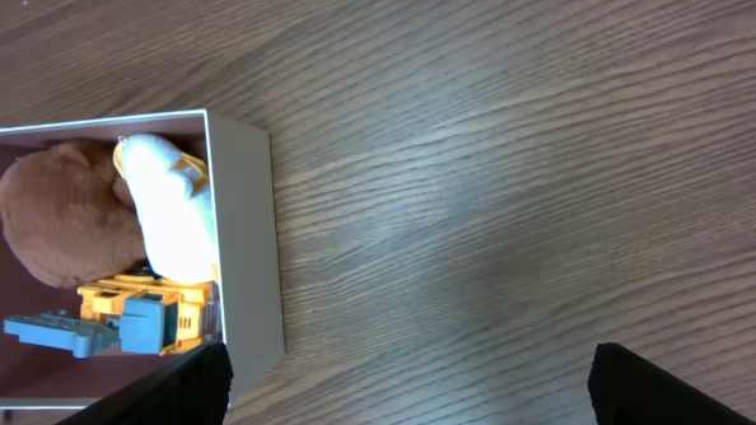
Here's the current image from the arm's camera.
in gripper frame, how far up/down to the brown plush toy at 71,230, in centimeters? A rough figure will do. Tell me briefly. Shift 6 cm down.
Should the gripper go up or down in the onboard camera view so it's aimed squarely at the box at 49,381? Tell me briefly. That's a move down.
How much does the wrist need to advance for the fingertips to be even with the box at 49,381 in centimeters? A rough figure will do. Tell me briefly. 16 cm forward.
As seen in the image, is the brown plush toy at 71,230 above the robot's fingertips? Yes.
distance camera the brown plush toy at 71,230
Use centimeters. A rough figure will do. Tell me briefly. Roughly 29 cm from the viewpoint.
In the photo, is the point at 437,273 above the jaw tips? Yes.
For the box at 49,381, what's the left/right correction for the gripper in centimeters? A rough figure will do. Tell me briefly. About 28 cm to the left, I think.
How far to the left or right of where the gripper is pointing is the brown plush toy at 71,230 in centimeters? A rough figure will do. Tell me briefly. About 24 cm to the left.
